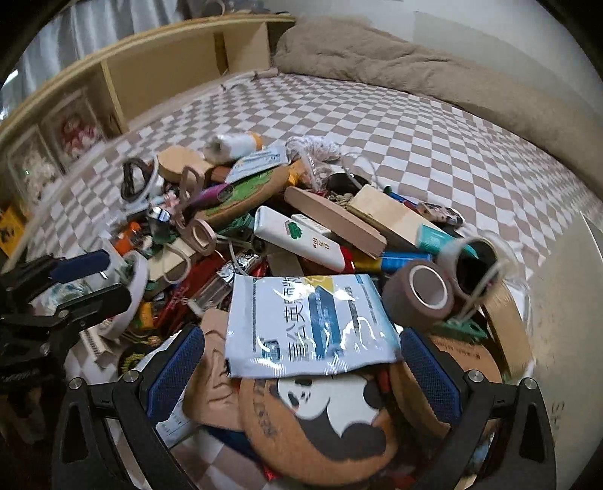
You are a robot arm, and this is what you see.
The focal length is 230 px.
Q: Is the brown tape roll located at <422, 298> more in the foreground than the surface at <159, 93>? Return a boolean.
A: True
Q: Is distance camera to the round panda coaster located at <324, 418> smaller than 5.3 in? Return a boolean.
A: True
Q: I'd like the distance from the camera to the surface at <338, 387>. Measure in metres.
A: 0.110 m.
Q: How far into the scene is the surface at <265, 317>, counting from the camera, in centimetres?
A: 12.3 cm.
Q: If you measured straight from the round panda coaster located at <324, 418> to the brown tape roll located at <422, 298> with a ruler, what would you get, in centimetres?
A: 8.5 cm.
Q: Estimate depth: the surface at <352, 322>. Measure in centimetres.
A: 12.5 cm.
